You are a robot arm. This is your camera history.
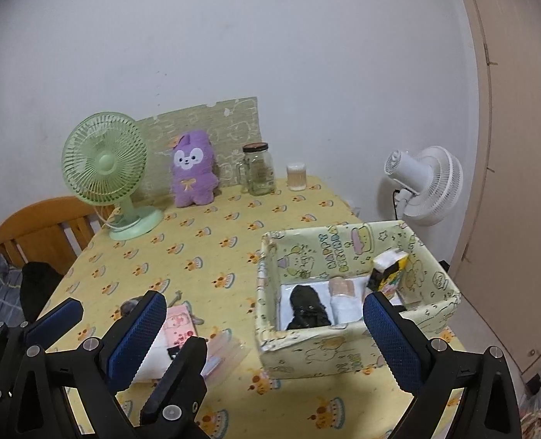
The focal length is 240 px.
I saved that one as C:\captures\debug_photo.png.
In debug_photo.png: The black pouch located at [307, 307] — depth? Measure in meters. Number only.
0.250
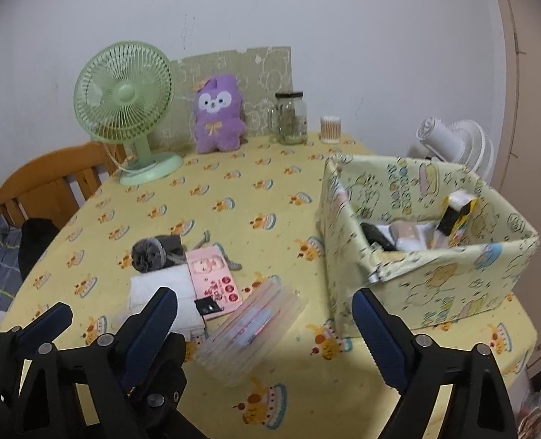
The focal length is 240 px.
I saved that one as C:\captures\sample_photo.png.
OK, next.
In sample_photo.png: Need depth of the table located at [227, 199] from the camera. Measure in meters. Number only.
0.385
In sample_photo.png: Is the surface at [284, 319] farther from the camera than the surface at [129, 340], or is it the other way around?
surface at [284, 319]
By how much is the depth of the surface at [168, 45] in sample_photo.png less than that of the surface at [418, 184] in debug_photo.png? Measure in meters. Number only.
0.159
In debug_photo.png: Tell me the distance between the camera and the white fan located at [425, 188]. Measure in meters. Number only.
0.660
